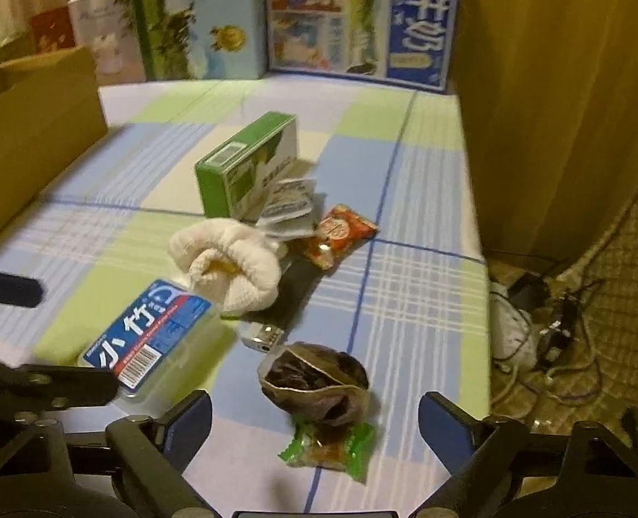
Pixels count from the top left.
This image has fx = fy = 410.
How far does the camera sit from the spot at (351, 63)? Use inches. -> Approx. 23.0 in
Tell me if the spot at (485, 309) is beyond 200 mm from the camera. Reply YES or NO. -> YES
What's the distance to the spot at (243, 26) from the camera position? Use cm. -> Approx. 54.6 cm
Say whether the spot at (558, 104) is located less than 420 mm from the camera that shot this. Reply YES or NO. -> NO
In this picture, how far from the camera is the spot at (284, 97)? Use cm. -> Approx. 55.2 cm
